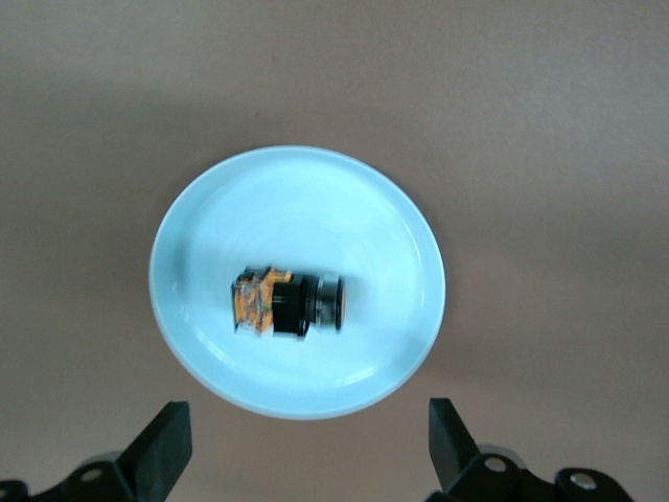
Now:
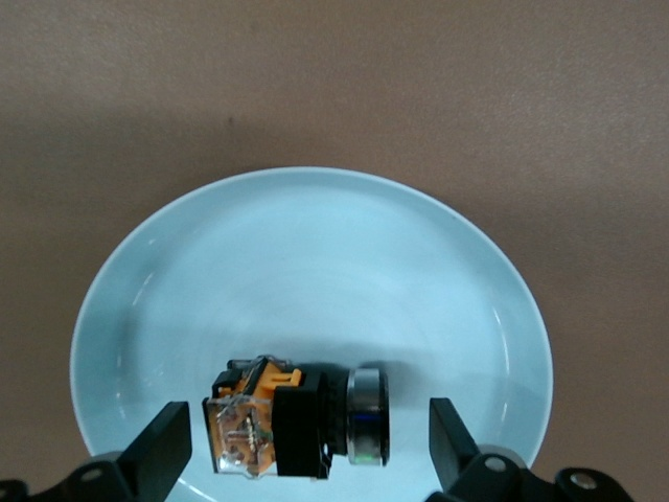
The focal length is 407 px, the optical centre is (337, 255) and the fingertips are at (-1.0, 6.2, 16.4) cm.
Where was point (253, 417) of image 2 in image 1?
[260, 297]
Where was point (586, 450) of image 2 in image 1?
[473, 341]
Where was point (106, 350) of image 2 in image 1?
[170, 257]
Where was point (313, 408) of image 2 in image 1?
[297, 294]
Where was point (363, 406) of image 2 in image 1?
[327, 295]
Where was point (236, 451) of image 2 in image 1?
[250, 315]
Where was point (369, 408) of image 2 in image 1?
[330, 295]
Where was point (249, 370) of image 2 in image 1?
[259, 271]
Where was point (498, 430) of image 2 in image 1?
[413, 322]
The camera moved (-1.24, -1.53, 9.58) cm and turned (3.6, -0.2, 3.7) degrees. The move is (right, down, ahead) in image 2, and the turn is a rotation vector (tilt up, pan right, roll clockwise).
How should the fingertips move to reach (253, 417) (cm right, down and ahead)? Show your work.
Same point in image 1: (260, 297)
Lens distortion: small
With the camera's turn undone = (260, 297) rotated by (-3.6, 0.2, -3.7) degrees = (265, 328)
Disparity in y = 328 − 417 = -89 px
Pixels from centre = 328 − 255 = 73 px
Depth = (focal length × move down − pixels from centre × move ahead) ÷ disparity = (407 × (-1.53) − 73 × 9.58) ÷ (-89) = (-622.71 − 699.34) ÷ (-89) = -1322.05 ÷ (-89) = 14.9 cm
Right of the camera = (x − centre x) × depth ÷ focal length = (253 − 337) × 14.9 ÷ 407 = -3.1 cm
Down from the camera = (y − centre y) × depth ÷ focal length = (417 − 255) × 14.9 ÷ 407 = 5.9 cm
From the fingertips = (right, down, depth) − fingertips = (-3.1, 5.9, 14.9) − (-1.0, 6.2, 16.4) = (-2.1, -0.3, -1.5) cm
Would the fingertips close on that exact spot? maybe
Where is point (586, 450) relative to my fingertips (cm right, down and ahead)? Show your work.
Same point in image 1: (473, 341)
Lens distortion: small
With the camera's turn undone = (473, 341) rotated by (-3.6, 0.2, -3.7) degrees = (483, 359)
Disparity in x = 483 − 586 = -103 px
Pixels from centre = 483 − 337 = 146 px
Depth = (focal length × move right − pixels from centre × move ahead) ÷ disparity = (407 × (-1.24) − 146 × 9.58) ÷ (-103) = (-504.68 − 1398.68) ÷ (-103) = -1903.36 ÷ (-103) = 18.5 cm
Right of the camera ≈ 11.5 cm
Down from the camera ≈ 8.9 cm
From the fingertips = (right, down, depth) − fingertips = (11.5, 8.9, 18.5) − (-1.0, 6.2, 16.4) = (12.5, 2.7, 2.1) cm
Would the fingertips close on that exact spot? no
